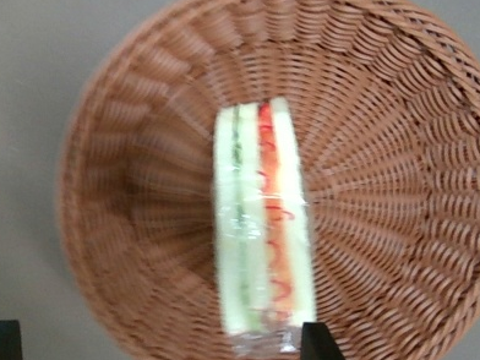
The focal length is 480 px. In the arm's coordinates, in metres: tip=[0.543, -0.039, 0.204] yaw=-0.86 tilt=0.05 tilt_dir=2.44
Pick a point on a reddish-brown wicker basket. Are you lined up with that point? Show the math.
Reddish-brown wicker basket: at (408, 142)
Spot straight below the gripper: (195, 201)
Gap right in the image ≈ 0.151 m
Gap up in the image ≈ 0.044 m
Image right, in the arm's axes = (cos(yaw), sin(yaw)) = (cos(-0.86), sin(-0.86)) = (0.652, -0.758)
Image up, in the arm's axes = (-sin(yaw), cos(yaw)) = (0.758, 0.652)
Move = gap right · image right + gap up · image up = 0.151 · (0.652, -0.758) + 0.044 · (0.758, 0.652) = (0.132, -0.086) m
New position = tip + move = (0.543, -0.039) + (0.132, -0.086) = (0.675, -0.125) m
Length of the move = √(0.132² + (-0.086)²) = 0.158 m
Lined up (within 0.02 m)? 0.158 ≥ 0.02, so no
